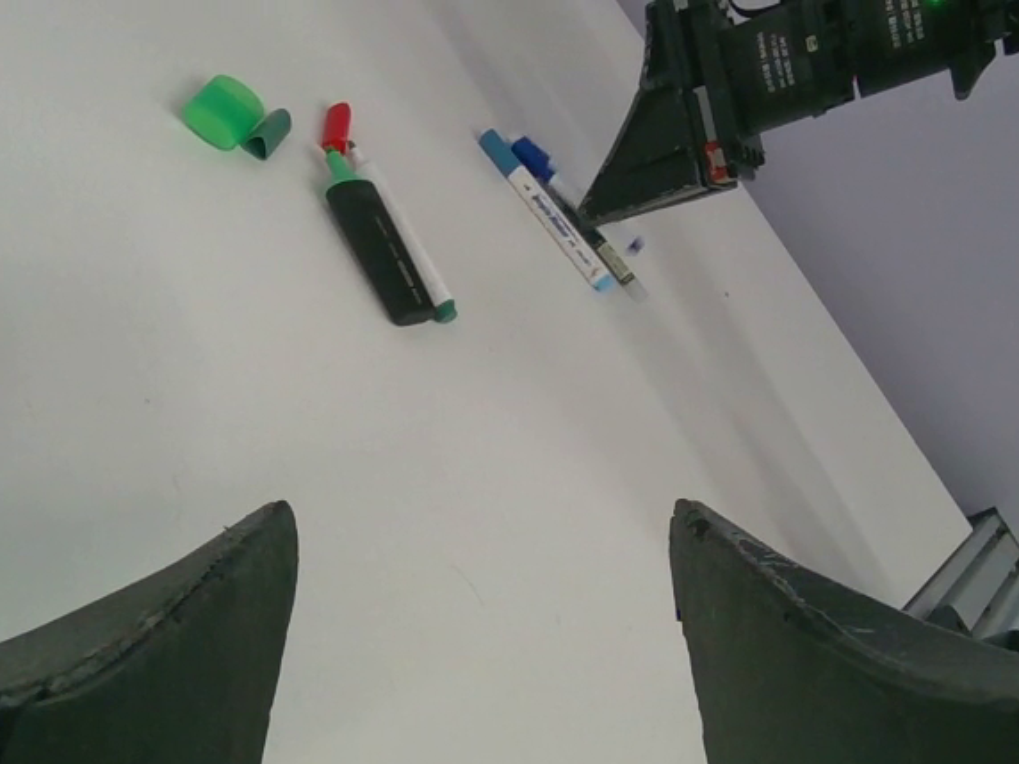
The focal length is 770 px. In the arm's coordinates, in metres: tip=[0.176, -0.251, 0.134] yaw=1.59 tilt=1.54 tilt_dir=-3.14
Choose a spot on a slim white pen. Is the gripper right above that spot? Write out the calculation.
Slim white pen: at (364, 164)
Going straight down, the gripper lands at: (245, 697)
Offset right in the image ~ 0.003 m
Offset up in the image ~ 0.264 m
Image right, in the arm's axes = (cos(yaw), sin(yaw)) = (cos(1.59), sin(1.59)) = (-0.019, 1.000)
Image up, in the arm's axes = (-sin(yaw), cos(yaw)) = (-1.000, -0.019)
Move = offset right * image right + offset up * image up = 0.003 * (-0.019, 1.000) + 0.264 * (-1.000, -0.019) = (-0.264, -0.002) m
Target = tip + move = (0.176, -0.251) + (-0.264, -0.002) = (-0.088, -0.253) m
Length of the move = sqrt((-0.264)**2 + (-0.002)**2) = 0.264 m
Lined up (within 0.02 m)? 0.264 >= 0.02, so no
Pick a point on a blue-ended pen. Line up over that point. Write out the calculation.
Blue-ended pen: at (579, 253)
Going straight down, the gripper lands at: (245, 697)
Offset right in the image ~ 0.147 m
Offset up in the image ~ 0.294 m
Image right, in the arm's axes = (cos(yaw), sin(yaw)) = (cos(1.59), sin(1.59)) = (-0.019, 1.000)
Image up, in the arm's axes = (-sin(yaw), cos(yaw)) = (-1.000, -0.019)
Move = offset right * image right + offset up * image up = 0.147 * (-0.019, 1.000) + 0.294 * (-1.000, -0.019) = (-0.297, 0.141) m
Target = tip + move = (0.176, -0.251) + (-0.297, 0.141) = (-0.121, -0.110) m
Length of the move = sqrt((-0.297)**2 + 0.141**2) = 0.329 m
Already lined up (within 0.02 m)? 0.329 >= 0.02, so no
